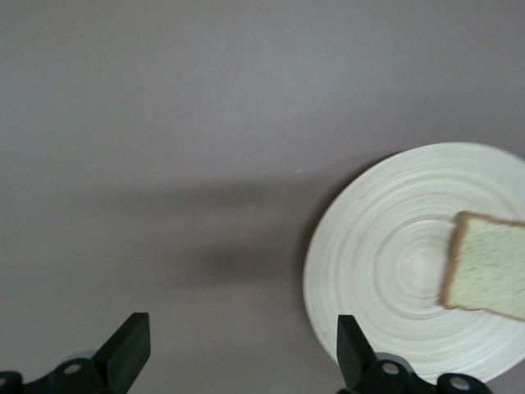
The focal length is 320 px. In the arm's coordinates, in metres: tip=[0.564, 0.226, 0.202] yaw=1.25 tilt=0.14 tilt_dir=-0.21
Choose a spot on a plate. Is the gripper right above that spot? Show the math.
Plate: pixel (386, 263)
Going straight down, the gripper lands at: (253, 214)
Gap right in the picture ≈ 0.155 m
Gap up in the picture ≈ -0.061 m
Picture right, in the arm's axes = (cos(yaw), sin(yaw)) = (cos(1.25), sin(1.25)) = (0.315, 0.949)
Picture up, in the arm's axes = (-sin(yaw), cos(yaw)) = (-0.949, 0.315)
Move = gap right · picture right + gap up · picture up = 0.155 · (0.315, 0.949) + (-0.061) · (-0.949, 0.315) = (0.107, 0.128) m
New position = tip + move = (0.564, 0.226) + (0.107, 0.128) = (0.671, 0.354) m
Distance to move = √(0.107² + 0.128²) = 0.167 m
Lined up (within 0.02 m)? 0.167 ≥ 0.02, so no
